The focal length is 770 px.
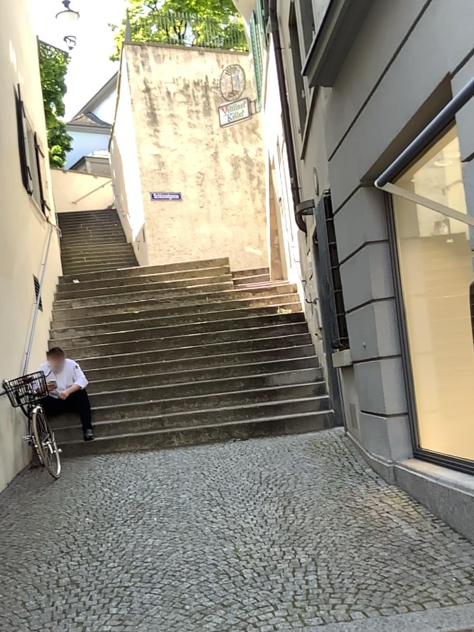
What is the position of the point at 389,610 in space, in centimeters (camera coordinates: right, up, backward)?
(63, -121, -314)

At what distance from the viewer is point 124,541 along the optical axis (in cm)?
455

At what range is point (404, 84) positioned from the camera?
13.7 feet

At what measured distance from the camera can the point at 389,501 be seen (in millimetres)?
4981

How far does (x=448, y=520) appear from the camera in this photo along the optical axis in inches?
165

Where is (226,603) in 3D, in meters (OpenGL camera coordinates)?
(-0.05, -1.29, -3.40)

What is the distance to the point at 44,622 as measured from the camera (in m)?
3.36

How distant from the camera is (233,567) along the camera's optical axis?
12.8 feet

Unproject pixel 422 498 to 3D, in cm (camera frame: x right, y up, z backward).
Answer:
(111, -109, -463)

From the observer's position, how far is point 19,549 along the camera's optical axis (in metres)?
4.58

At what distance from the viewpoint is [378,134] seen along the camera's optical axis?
4.70 metres

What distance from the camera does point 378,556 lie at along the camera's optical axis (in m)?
3.87
